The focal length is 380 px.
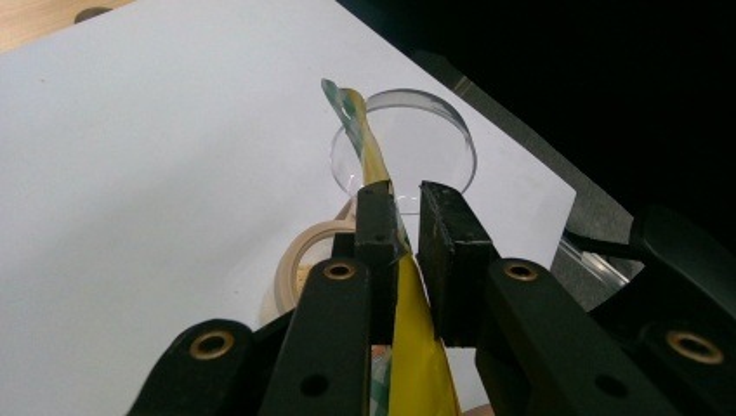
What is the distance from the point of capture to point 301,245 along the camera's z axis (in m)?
0.220

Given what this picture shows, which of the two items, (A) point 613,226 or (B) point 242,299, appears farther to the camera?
(A) point 613,226

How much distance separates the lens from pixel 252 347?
0.199 ft

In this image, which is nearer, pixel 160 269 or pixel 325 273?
pixel 325 273

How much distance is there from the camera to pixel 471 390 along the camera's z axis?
31.4 centimetres

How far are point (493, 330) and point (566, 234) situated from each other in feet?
4.971

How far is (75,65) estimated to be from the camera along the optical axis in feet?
1.052

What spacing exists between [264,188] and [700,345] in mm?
309

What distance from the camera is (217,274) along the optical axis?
0.286 m

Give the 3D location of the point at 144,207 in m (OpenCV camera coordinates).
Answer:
(-0.172, -0.001, 0.289)

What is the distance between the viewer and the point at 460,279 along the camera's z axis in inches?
3.20

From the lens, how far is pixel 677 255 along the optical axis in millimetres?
387

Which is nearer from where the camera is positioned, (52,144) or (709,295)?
(52,144)

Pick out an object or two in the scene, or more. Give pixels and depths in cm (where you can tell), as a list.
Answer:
- beige round container (299, 260): 21.8 cm
- clear round lid (405, 144)

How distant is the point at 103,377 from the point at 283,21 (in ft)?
1.255

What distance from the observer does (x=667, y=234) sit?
396 millimetres

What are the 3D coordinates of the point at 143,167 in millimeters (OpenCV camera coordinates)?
(-182, -33, 302)

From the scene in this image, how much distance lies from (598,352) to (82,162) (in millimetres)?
349
